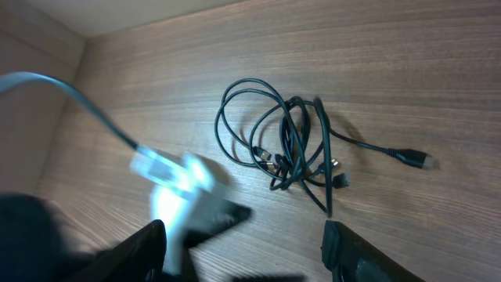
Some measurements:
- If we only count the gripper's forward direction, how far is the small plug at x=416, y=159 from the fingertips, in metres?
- 0.210 m
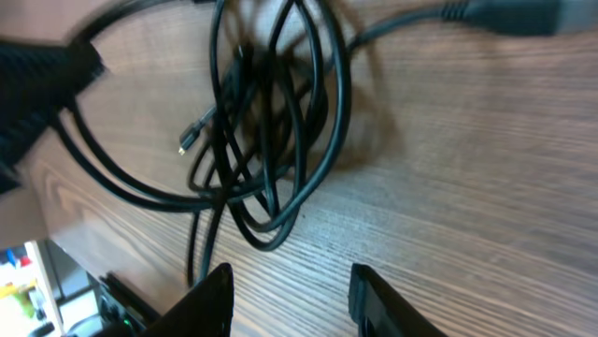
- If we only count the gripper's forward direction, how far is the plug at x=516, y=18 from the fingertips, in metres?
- 0.069 m
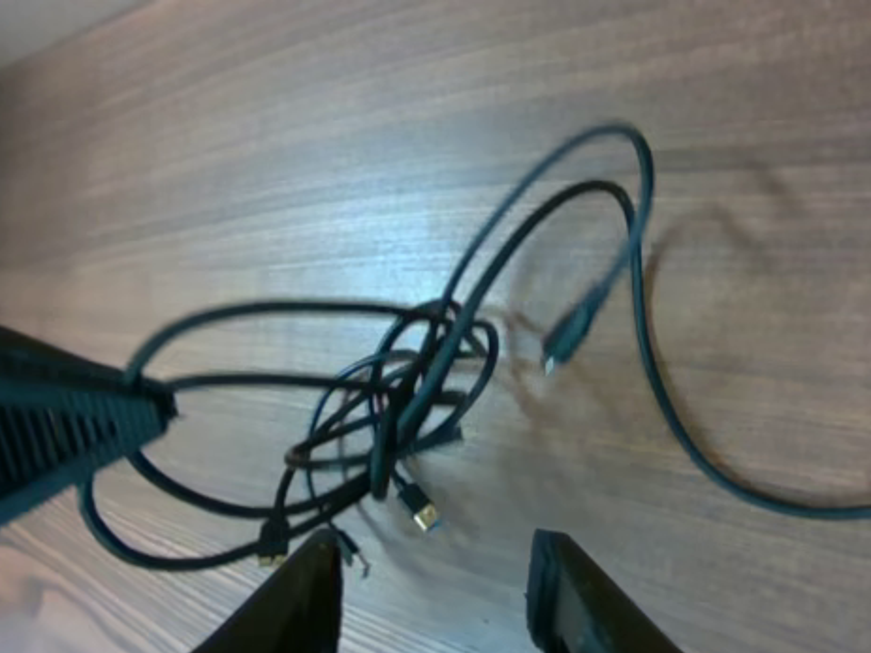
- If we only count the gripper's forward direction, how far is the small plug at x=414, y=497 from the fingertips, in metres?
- 0.233 m
